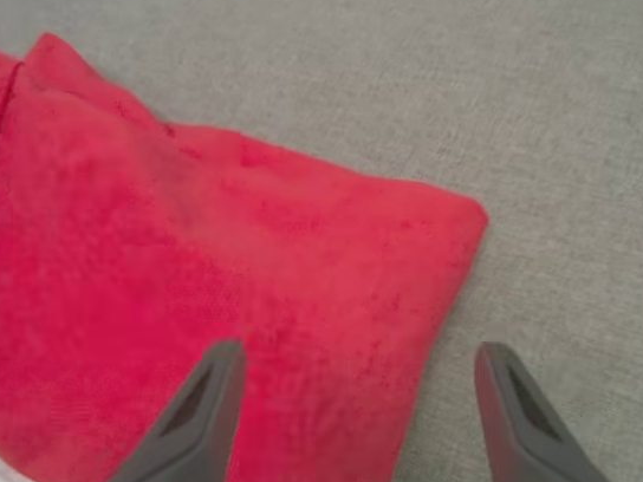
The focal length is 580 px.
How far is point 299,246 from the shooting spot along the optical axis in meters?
0.18

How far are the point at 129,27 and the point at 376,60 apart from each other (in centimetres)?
14.1

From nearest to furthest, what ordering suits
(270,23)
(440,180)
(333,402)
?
(333,402) < (440,180) < (270,23)

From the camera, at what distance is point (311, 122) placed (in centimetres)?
24.7

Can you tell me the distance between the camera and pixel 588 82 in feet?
0.75

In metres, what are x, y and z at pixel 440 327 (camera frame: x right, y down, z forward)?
(0.035, 0.026, 0.170)

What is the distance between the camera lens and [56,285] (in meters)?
0.18

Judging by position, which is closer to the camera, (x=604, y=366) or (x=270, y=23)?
(x=604, y=366)

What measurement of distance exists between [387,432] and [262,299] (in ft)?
0.16

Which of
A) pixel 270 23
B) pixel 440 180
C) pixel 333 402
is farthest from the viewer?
pixel 270 23

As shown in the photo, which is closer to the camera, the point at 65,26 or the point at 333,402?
the point at 333,402

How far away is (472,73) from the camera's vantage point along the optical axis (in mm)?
244

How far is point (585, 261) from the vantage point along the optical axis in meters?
0.18

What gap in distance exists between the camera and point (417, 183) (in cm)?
19.6

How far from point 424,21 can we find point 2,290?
20.5 centimetres

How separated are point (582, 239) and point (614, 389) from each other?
52 mm

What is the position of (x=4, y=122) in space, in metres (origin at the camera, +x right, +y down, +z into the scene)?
(-0.107, -0.040, 0.206)

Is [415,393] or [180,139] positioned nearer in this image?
[415,393]

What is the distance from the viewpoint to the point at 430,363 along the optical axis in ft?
0.59

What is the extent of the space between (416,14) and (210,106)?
103 millimetres

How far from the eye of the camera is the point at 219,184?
20.2cm

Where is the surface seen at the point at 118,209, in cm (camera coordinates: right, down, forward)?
(-6.0, -0.9, 18.0)

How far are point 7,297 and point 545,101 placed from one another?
0.658 feet
